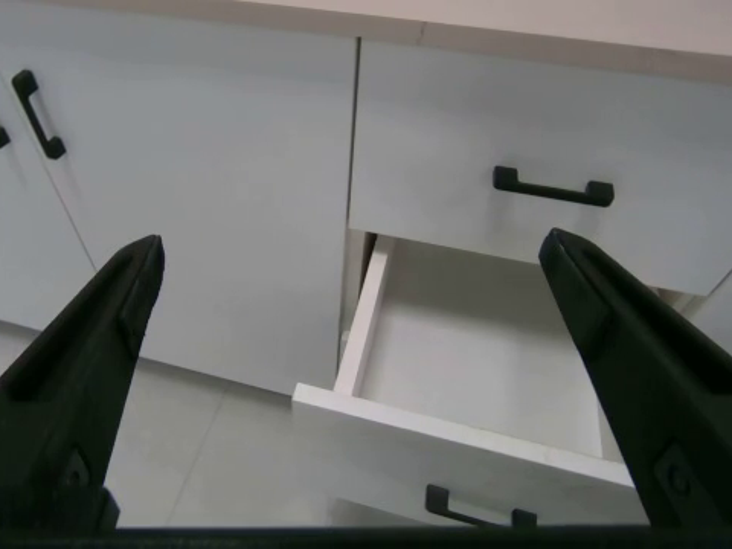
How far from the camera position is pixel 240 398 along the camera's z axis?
96.1cm

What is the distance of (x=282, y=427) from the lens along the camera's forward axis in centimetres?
93.5

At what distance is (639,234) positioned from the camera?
50.8cm

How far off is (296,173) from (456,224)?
0.583 ft

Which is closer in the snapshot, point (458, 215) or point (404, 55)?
point (404, 55)

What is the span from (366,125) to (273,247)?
0.21 m

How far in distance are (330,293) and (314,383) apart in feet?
0.76

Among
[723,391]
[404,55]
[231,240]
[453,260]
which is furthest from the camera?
[453,260]

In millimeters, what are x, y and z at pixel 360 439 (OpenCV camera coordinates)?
(-6, 151, 453)

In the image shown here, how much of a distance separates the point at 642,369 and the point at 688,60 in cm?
36.7

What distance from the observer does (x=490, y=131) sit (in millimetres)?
457

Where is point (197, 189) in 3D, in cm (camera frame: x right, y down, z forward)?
(-19.8, -9.9, 56.8)

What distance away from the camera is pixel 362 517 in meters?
0.84

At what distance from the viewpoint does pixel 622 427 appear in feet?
0.34

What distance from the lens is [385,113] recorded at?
0.46m

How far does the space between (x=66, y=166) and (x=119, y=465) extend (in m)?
0.57

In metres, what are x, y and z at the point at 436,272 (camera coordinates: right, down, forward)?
(0.104, -0.003, 0.764)

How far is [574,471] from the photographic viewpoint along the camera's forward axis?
414 millimetres

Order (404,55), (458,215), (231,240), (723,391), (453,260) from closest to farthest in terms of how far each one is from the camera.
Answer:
(723,391), (404,55), (458,215), (231,240), (453,260)

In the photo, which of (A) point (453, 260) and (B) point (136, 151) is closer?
(B) point (136, 151)

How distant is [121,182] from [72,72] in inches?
5.34

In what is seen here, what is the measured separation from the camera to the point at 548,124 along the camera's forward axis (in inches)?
17.45

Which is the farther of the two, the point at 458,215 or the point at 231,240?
the point at 231,240
